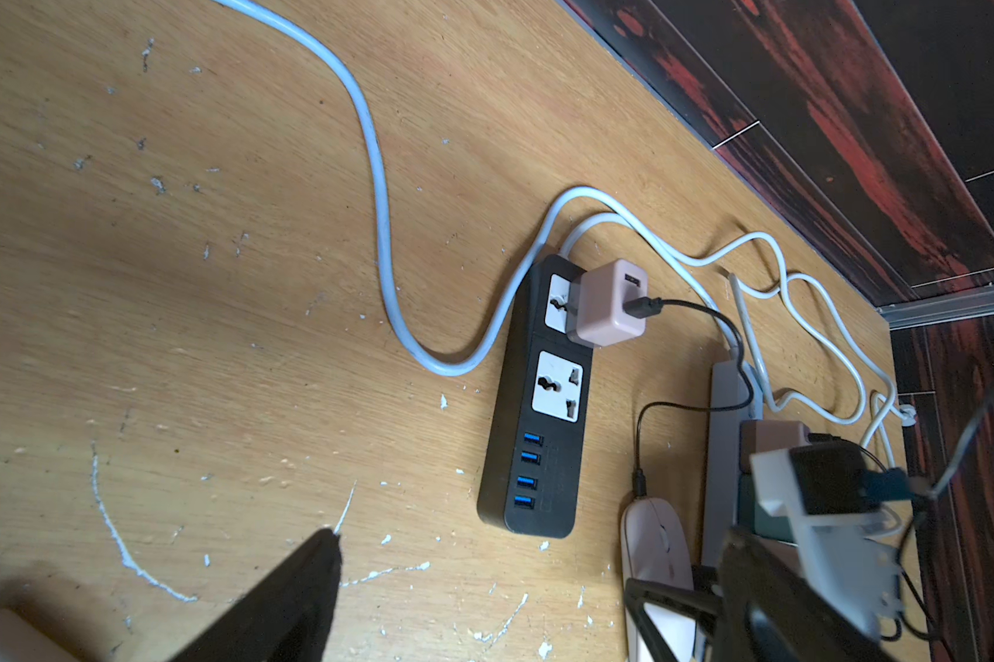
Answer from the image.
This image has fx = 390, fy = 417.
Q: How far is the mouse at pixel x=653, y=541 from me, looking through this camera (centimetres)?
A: I'd estimate 27.8 centimetres.
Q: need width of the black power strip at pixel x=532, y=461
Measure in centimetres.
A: The black power strip at pixel x=532, y=461: about 5.6 centimetres.
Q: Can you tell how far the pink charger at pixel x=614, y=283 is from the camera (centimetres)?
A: Depth: 21.9 centimetres.
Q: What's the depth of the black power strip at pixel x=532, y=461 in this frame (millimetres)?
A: It's about 224 millimetres away.
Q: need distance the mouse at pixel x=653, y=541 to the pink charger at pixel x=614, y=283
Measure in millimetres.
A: 180 millimetres
